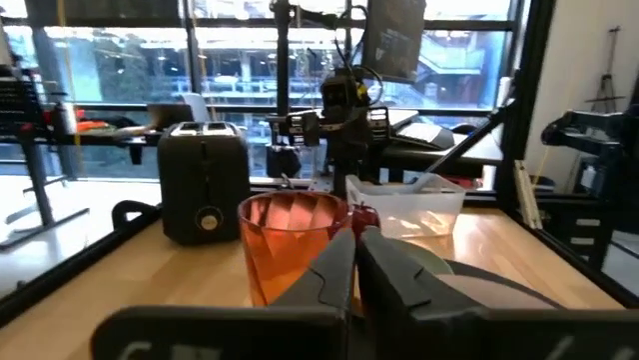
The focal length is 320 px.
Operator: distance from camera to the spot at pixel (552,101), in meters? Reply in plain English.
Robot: The spot at pixel (552,101) sits 2.991 meters from the camera.
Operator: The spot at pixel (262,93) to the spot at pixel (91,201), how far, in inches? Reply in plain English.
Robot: The segment joining the spot at pixel (262,93) and the spot at pixel (91,201) has a length of 74.3 inches.
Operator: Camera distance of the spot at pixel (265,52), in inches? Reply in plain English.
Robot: The z-distance from the camera to the spot at pixel (265,52) is 125.8 inches.
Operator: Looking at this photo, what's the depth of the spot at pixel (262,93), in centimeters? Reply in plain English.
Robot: The distance from the camera to the spot at pixel (262,93) is 328.5 centimeters.
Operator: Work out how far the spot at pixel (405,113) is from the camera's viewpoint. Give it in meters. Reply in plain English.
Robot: From the lens, the spot at pixel (405,113) is about 1.308 meters away.
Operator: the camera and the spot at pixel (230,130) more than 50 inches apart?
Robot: no
